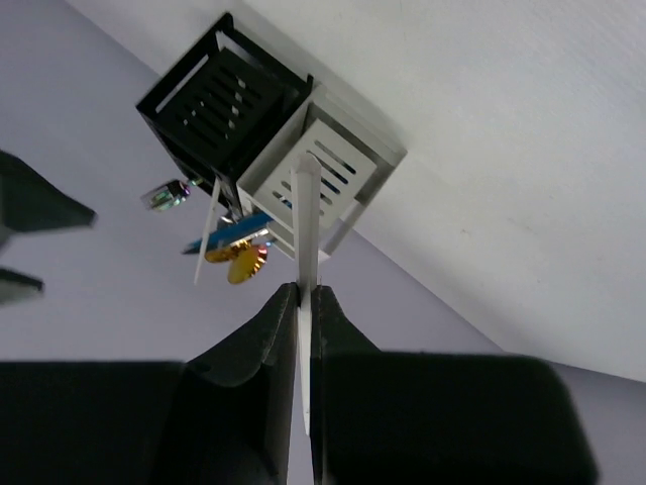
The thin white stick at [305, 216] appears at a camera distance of eleven centimetres.
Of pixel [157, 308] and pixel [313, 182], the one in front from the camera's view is pixel [313, 182].
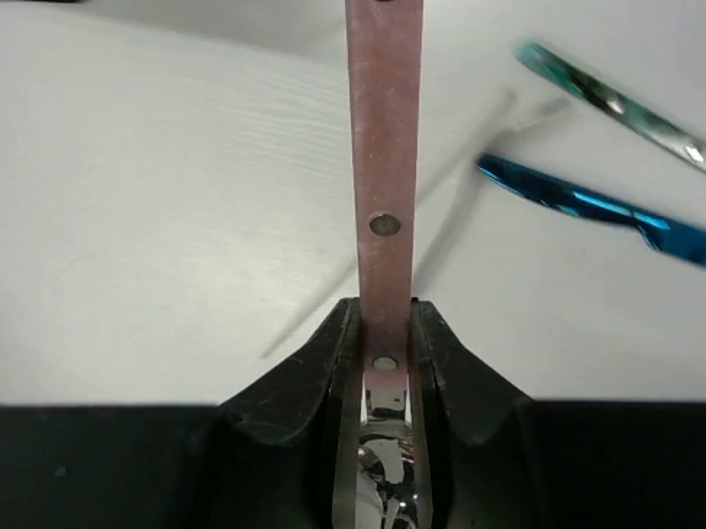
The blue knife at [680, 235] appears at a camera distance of twenty-eight centimetres.
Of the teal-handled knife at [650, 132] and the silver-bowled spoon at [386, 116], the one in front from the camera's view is the silver-bowled spoon.
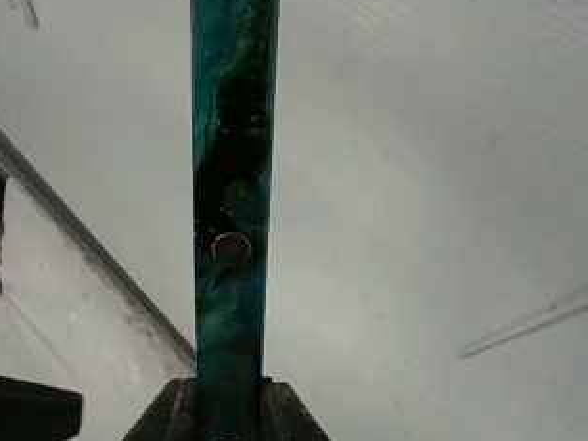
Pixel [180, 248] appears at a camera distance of forty-two centimetres.
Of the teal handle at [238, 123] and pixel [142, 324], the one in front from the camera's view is the teal handle at [238, 123].
